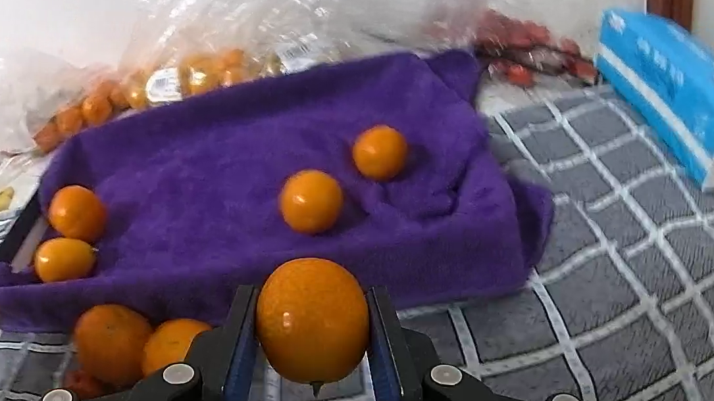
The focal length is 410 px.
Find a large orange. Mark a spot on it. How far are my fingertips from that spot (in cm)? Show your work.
Where the fingertips would meet: pixel (316, 307), depth ≈ 12.9 cm
Large orange: pixel (313, 327), depth ≈ 9.8 cm
Forward = object depth - fingertip depth = 9.8 - 12.9 = -3.1 cm
Right of the fingertips ≈ -0.1 cm
Down from the fingertips ≈ -0.3 cm
Straight-line distance = sqrt(forward^2 + right^2 + down^2) = sqrt((-3.1)^2 + (-0.1)^2 + (-0.3)^2) = 3.1 cm
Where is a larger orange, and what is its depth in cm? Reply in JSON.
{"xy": [76, 208], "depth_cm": 24.4}
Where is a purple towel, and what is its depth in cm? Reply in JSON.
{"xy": [189, 179], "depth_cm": 29.7}
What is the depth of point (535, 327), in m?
0.15
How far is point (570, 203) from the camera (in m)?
0.19
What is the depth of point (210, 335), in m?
0.09
